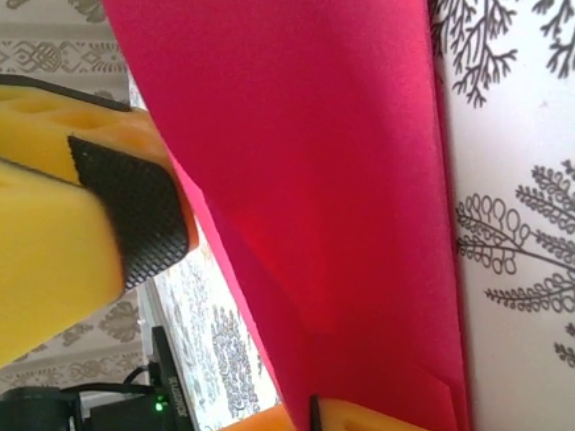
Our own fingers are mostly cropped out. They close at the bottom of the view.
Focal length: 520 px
How far forward, along the gripper's axis, is the pink sheet at pixel column 271, row 28 from the tips of the jaws?
1.5 cm
Q: Based on the wrist camera image, which vertical direction must the end effector shift to point directly at the pink sheet at pixel column 271, row 28?
up
How far does the pink sheet at pixel column 271, row 28 sit to either side of the jaws?
0.7 cm to the left
